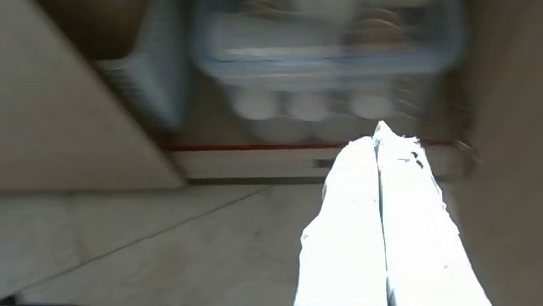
Between the point at [489, 199] and the point at [23, 198], the one that lies farther from the camera is the point at [23, 198].
Going straight from the point at [487, 105] to the point at [311, 44] covers 20.4 centimeters.
Comparing how far the point at [71, 128] and the point at [487, 105] are from the camera, the nearer is the point at [487, 105].
Ranking the point at [311, 44] and the point at [166, 73] by depth, the farther comes out as the point at [166, 73].
The point at [256, 73] lies at roughly 53.9 centimeters from the camera.
Between the point at [166, 73] and the point at [489, 199], the distance is 44.3 centimeters.
